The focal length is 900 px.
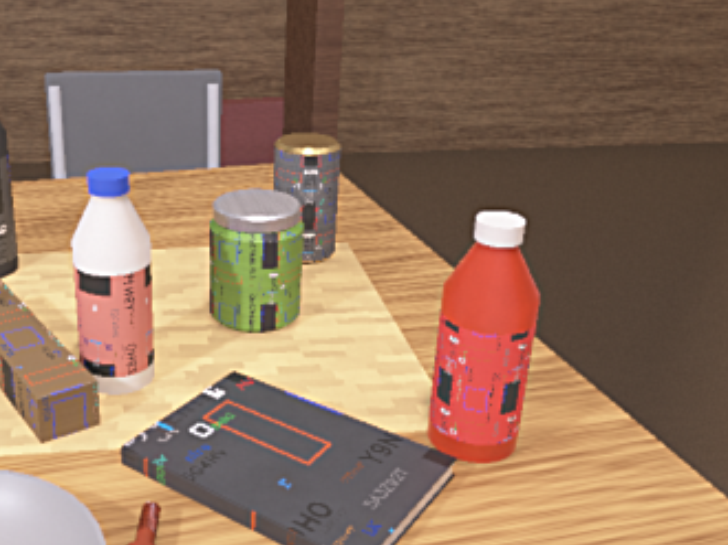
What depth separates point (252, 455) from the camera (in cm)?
59.0

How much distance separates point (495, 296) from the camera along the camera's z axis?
0.584 metres

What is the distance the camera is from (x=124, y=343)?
65.2 centimetres

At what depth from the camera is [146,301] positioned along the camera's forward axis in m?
0.656

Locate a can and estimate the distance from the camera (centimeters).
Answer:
[314, 186], 88.1 centimeters

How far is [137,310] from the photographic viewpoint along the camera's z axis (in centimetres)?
64.9

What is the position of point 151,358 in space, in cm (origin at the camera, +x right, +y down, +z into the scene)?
(-16.5, 6.7, 68.0)

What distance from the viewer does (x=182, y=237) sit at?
0.967 meters

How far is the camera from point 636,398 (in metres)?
2.552

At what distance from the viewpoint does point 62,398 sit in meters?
0.599
